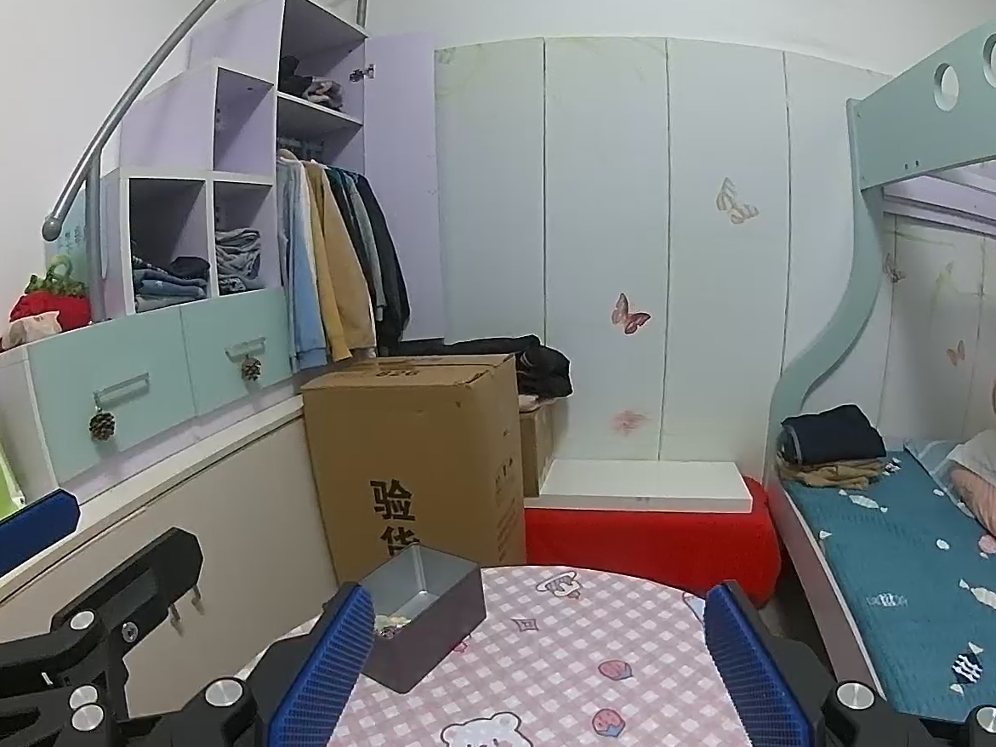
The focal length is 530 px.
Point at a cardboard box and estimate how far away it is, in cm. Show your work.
Location: (537, 424)
Edge pixels: (532, 496), (540, 404)
Span in the image = sqrt((540 - 532)**2 + (496 - 404)**2) = 92 px
True span ~ 27.2 cm
Distance from the camera = focal length * true span / span in the image = 530 * 27.2 / 92 = 156.7 cm
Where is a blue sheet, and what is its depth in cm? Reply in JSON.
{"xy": [962, 628], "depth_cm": 76.6}
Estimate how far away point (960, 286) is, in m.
1.354
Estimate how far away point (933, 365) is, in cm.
147.3
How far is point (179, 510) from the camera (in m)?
0.785
